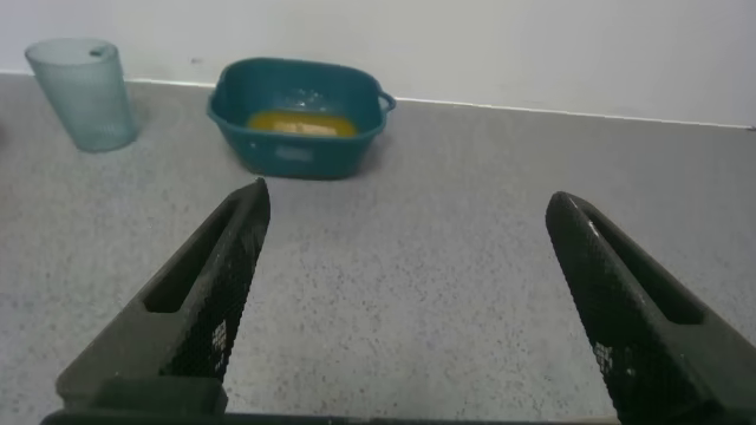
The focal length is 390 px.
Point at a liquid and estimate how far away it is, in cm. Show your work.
Pixel: (315, 124)
Endpoints: (248, 119), (354, 127)
Size in the image = √((354 - 248)² + (127 - 119)²) = 106 px
True size ≈ 15.3 cm
Distance from the camera = focal length · true size / size in the image = 390 · 15.3 / 106 = 56.3 cm
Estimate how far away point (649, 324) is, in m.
0.076
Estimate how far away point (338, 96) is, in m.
0.572
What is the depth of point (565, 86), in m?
0.721
